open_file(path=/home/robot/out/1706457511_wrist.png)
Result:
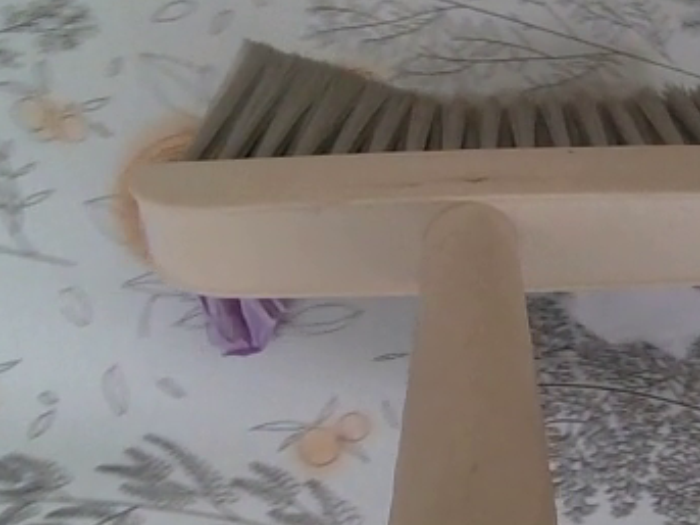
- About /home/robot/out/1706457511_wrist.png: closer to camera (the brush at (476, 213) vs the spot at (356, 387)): the brush at (476, 213)
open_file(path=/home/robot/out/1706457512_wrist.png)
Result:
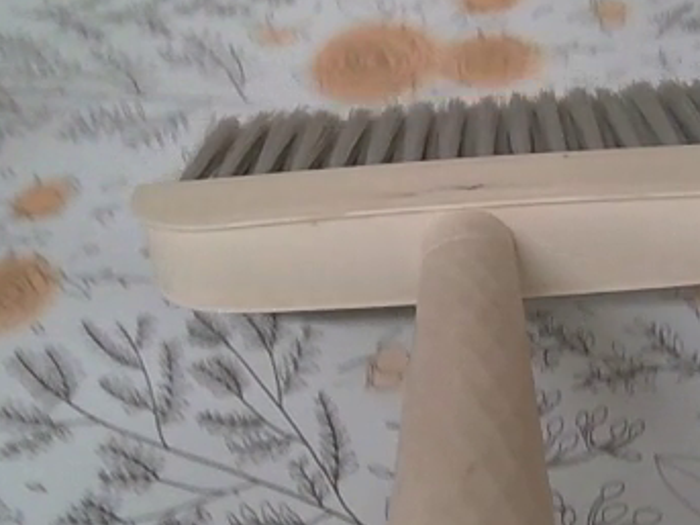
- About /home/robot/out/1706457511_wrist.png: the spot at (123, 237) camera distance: 229 millimetres
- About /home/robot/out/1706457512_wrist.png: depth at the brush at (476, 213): 166 millimetres
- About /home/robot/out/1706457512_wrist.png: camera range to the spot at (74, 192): 273 millimetres
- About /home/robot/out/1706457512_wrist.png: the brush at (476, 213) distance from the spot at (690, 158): 49 millimetres
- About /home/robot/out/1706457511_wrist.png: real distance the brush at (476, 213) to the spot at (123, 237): 108 millimetres
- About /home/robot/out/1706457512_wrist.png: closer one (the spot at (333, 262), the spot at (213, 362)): the spot at (333, 262)
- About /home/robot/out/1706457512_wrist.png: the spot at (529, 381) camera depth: 120 millimetres
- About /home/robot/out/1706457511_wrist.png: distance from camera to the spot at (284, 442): 223 millimetres
